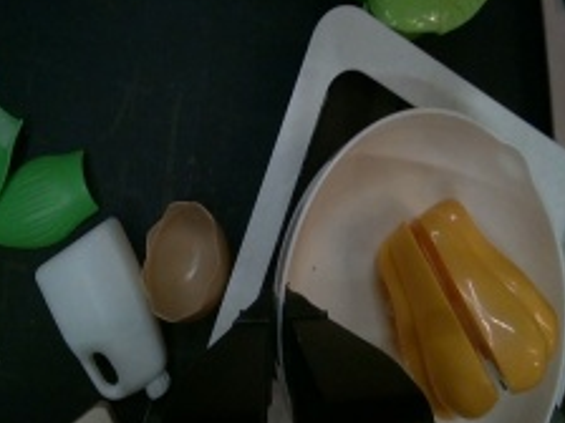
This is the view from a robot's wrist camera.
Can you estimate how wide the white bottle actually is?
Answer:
That'd be about 35 mm.
